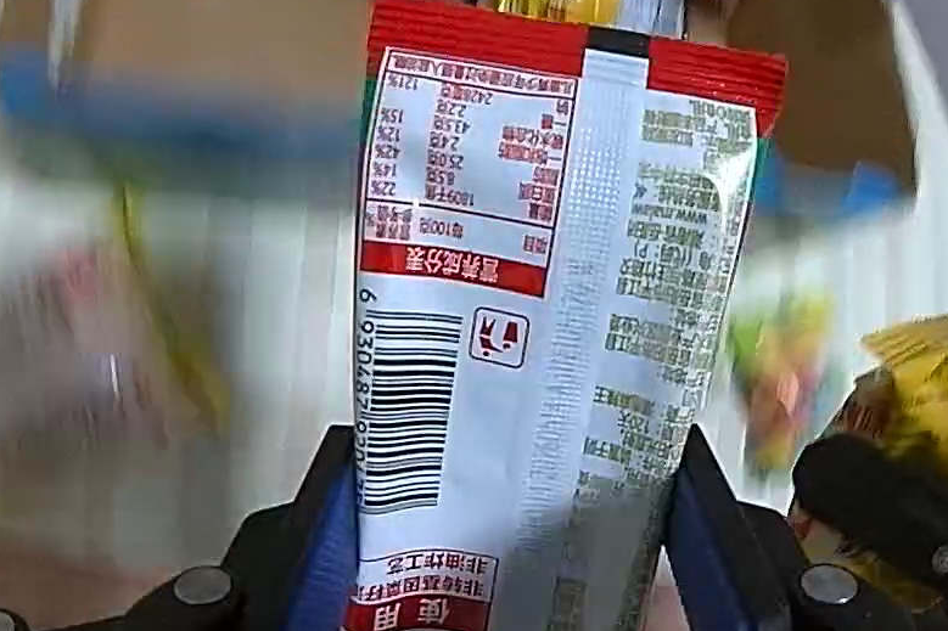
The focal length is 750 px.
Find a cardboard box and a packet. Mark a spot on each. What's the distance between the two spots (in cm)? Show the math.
Cardboard box: at (161, 63), depth ≈ 23.8 cm
Packet: at (553, 179), depth ≈ 9.6 cm
Offset across the image ≈ 14.2 cm
Depth offset = 23.8 − 9.6 = 14.2 cm
Total distance = √(offset across the image² + depth offset²) = √(14.2² + 14.2²) = 20.1 cm
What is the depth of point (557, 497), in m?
0.102
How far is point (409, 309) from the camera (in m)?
0.098
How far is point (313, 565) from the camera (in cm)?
7.9
